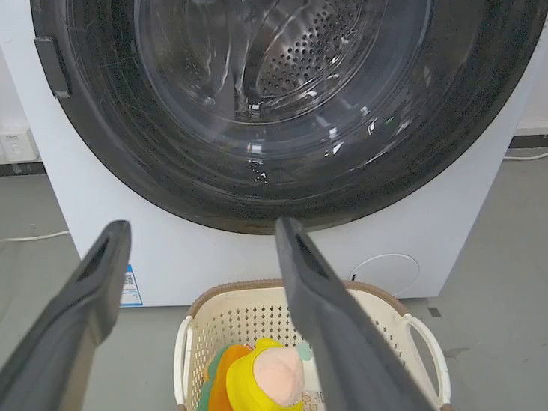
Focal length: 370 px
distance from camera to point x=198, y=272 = 59 cm
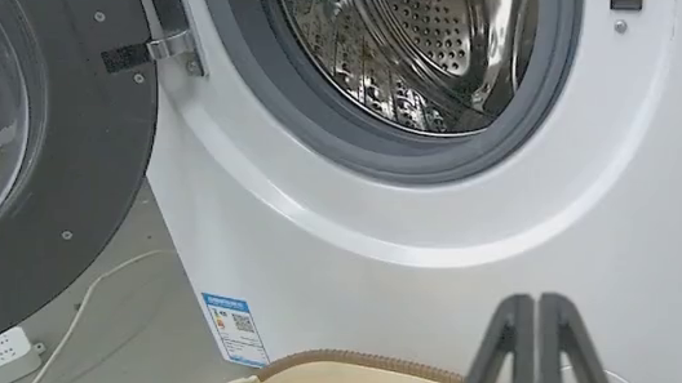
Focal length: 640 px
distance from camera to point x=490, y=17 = 87 cm
